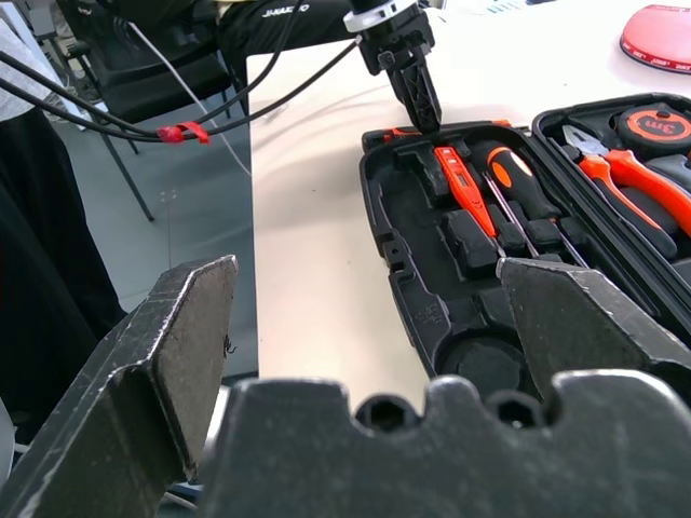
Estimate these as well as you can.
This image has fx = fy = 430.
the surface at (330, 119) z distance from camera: 0.410 m
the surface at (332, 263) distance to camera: 0.278 m
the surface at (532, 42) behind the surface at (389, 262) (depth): 0.278 m
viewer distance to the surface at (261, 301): 0.259 m
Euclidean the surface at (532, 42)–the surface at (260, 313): 0.458 m
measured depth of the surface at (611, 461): 0.045 m
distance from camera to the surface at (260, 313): 0.252 m
